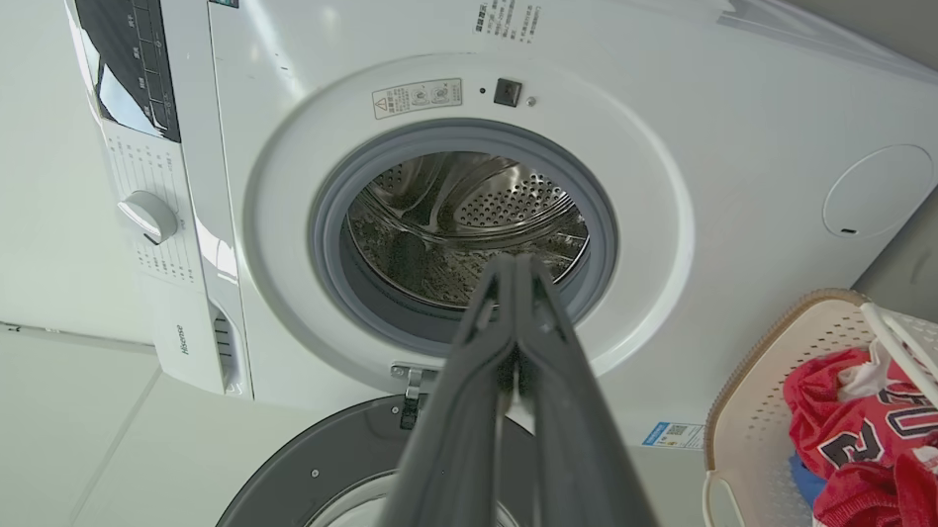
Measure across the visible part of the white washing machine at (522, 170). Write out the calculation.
Actual size: about 81.9 cm
Edge pixels: (104, 140), (922, 199)
Size in pixels = sqrt((922 - 104)^2 + (199 - 140)^2) = 820 px
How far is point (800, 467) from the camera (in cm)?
56.8
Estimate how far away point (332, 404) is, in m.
0.68
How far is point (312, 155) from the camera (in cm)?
46.7
